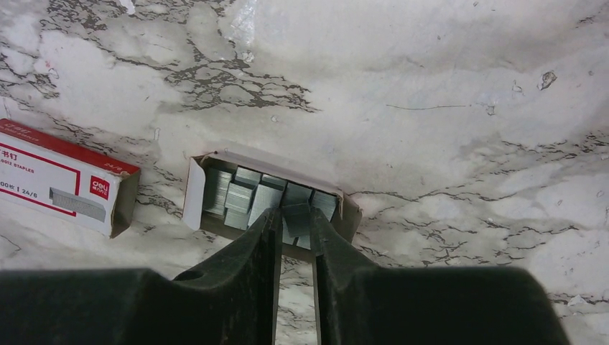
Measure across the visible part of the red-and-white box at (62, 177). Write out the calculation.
Physical size ~ 3.8 cm
Edge pixels: (50, 214), (75, 144)
Apparent size = sqrt((75 - 50)**2 + (214 - 144)**2) = 74 px
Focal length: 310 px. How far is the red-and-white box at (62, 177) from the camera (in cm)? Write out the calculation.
Depth = focal length * physical size / apparent size = 310 * 3.8 / 74 = 15.9 cm
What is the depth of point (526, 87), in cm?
13.7
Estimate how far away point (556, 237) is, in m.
0.17
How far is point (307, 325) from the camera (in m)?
0.20
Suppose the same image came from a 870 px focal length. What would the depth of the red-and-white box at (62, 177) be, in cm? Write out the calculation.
Depth = focal length * physical size / apparent size = 870 * 3.8 / 74 = 44.7 cm
